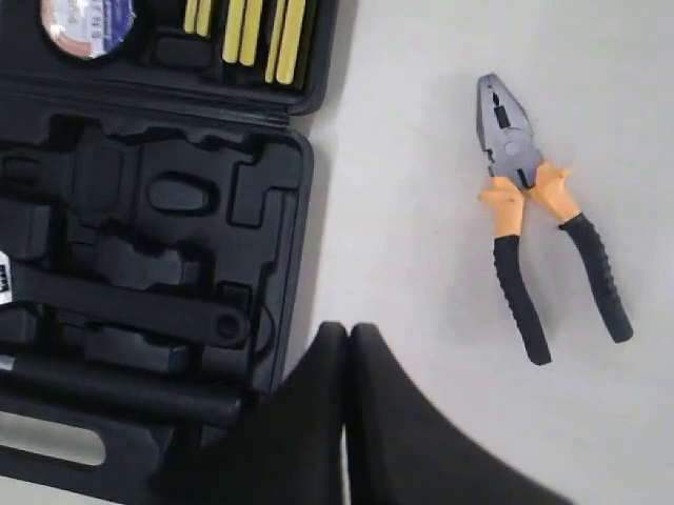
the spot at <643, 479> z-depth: 27.9 centimeters
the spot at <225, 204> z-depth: 29.1 centimeters
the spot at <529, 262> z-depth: 28.1 centimeters
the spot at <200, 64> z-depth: 27.9 centimeters
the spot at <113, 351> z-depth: 28.7 centimeters
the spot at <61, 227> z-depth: 29.8 centimeters
